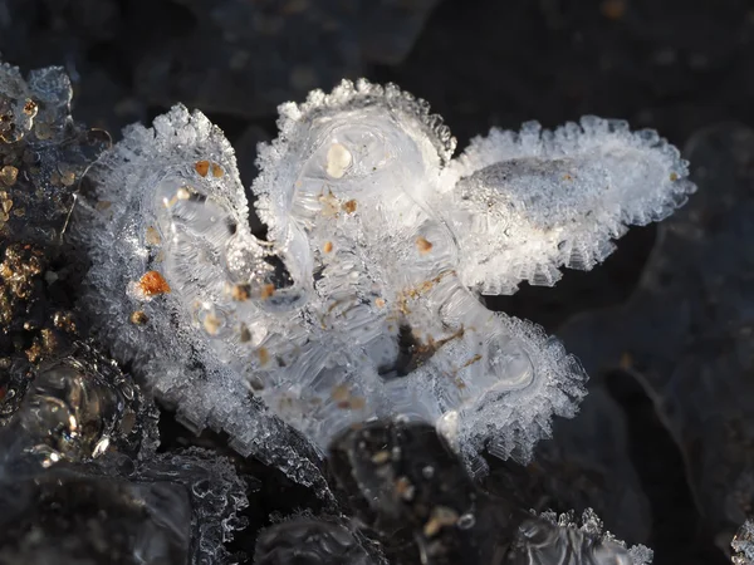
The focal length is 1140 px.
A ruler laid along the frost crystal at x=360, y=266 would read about 2.0 centimeters.
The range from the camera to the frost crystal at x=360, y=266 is 3.7 centimeters.
